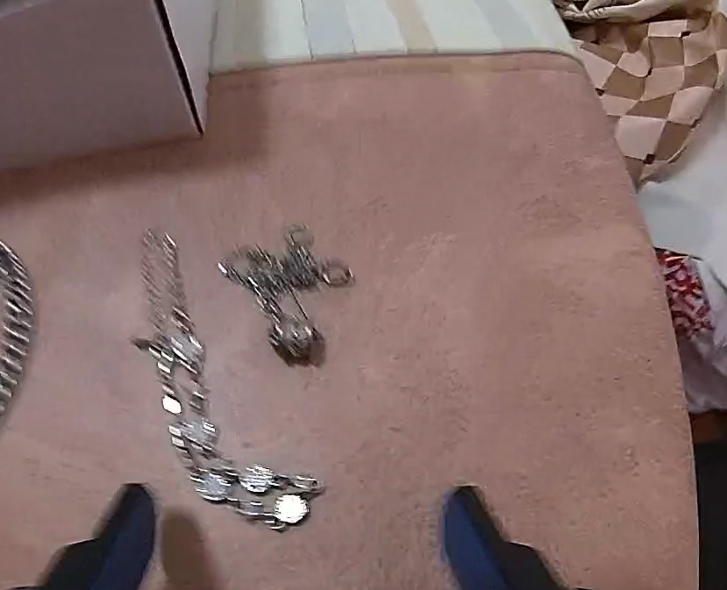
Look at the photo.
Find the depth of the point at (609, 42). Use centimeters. 60.6
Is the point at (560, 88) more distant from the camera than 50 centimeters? Nope
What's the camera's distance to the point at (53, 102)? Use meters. 0.148
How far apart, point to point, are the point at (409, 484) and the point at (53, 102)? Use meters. 0.159
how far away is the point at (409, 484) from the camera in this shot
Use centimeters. 12.9
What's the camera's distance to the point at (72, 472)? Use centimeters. 12.5
